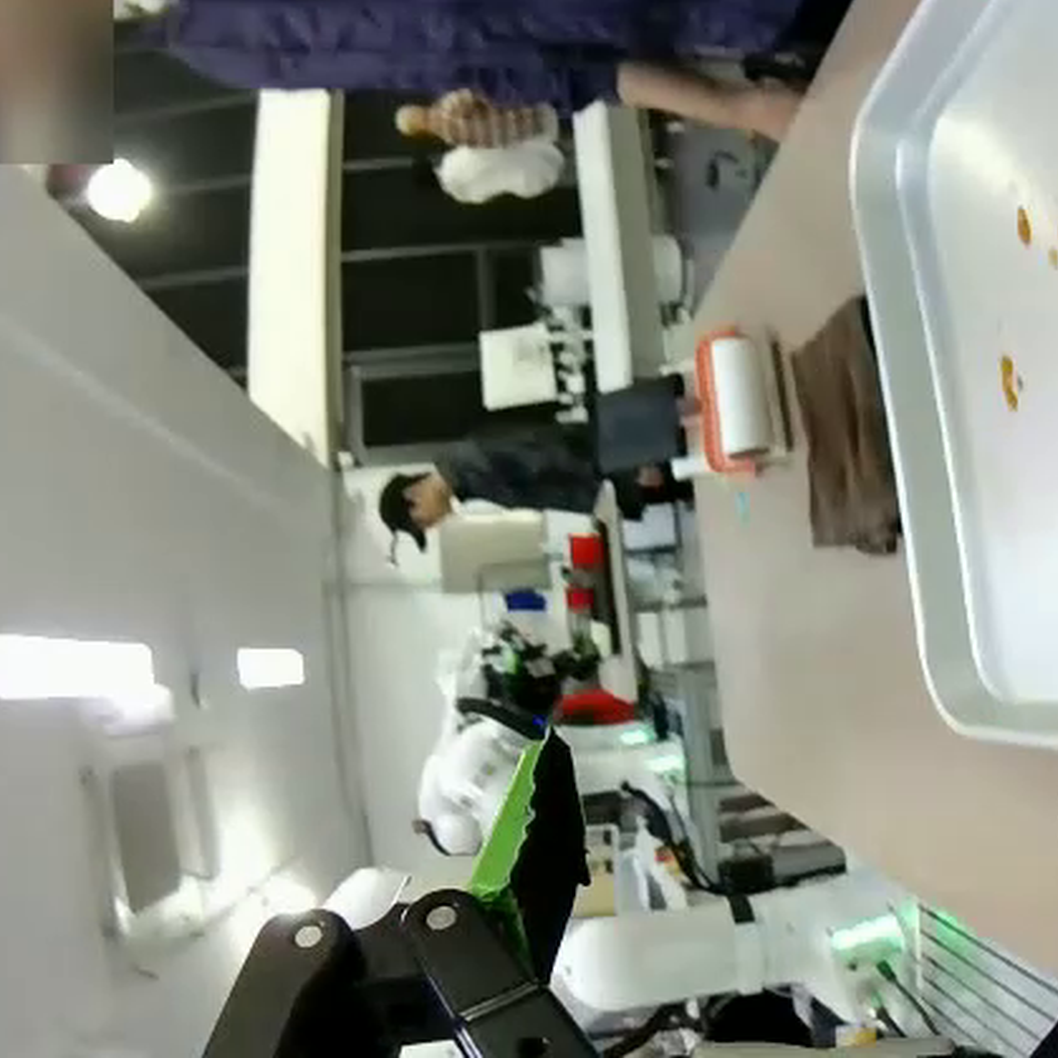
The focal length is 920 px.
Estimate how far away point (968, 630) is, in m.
0.478
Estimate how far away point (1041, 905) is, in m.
0.407
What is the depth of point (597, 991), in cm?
89.6
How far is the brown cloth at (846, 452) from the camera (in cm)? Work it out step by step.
Physical size ≈ 16.3 cm
Edges: (830, 319), (859, 550)
Size in pixels = √((859 - 830)² + (550 - 319)²) = 233 px
Depth = focal length · physical size / size in pixels = 920 · 16.3 / 233 = 64.4 cm
